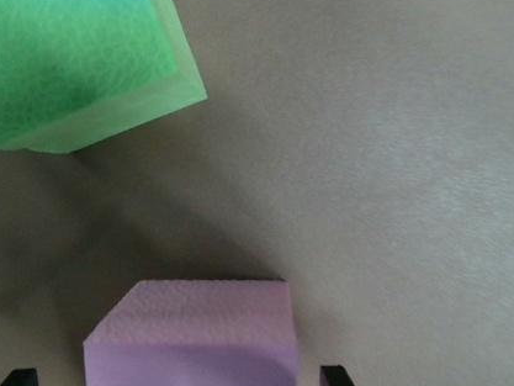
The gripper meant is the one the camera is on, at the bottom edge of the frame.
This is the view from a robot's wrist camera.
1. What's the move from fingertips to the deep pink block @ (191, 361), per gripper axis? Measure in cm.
right by 1, then up by 2, then back by 4
